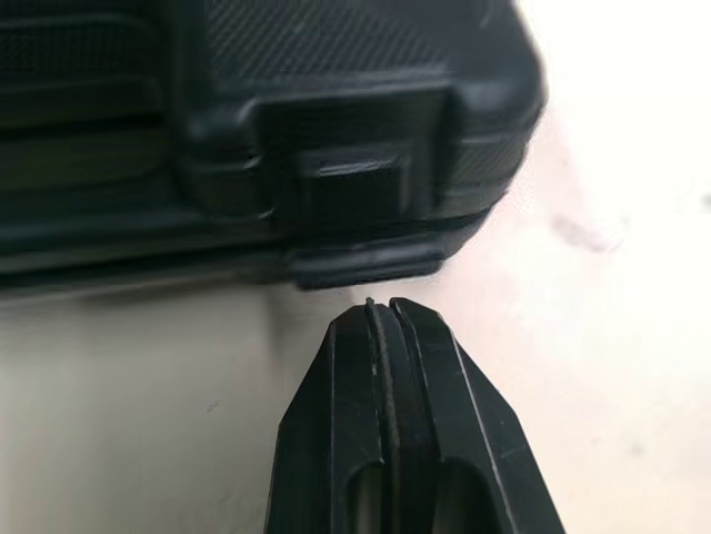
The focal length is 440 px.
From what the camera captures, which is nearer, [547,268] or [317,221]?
[317,221]

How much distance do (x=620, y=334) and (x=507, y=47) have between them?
8.9cm

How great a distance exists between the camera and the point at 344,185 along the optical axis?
75mm

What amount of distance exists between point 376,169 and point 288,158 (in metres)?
0.015

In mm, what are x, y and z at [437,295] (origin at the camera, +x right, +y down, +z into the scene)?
(23, 8, 122)

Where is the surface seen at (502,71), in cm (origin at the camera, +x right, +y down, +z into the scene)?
(2.3, -3.1, 6.9)

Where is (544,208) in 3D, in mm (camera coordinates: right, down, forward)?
(59, -18, 134)

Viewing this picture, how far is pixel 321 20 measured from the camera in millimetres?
66

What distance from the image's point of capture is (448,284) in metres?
0.124

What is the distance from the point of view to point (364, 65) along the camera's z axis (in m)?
0.063

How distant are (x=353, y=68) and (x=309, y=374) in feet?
0.151

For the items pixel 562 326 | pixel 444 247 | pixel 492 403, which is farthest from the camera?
pixel 562 326

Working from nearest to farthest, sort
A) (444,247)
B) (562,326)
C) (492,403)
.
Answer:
(492,403) < (444,247) < (562,326)

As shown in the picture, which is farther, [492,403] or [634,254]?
[634,254]

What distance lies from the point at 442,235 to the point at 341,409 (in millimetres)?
45

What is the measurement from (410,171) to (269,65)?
1.10 inches

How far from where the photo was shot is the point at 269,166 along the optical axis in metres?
0.070

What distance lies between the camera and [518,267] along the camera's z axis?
0.416 feet

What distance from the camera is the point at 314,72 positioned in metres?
0.063

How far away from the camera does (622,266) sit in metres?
0.128

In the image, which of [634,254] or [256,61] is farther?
[634,254]

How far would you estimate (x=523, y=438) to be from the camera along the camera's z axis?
2.39 inches

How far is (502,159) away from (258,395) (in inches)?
3.14
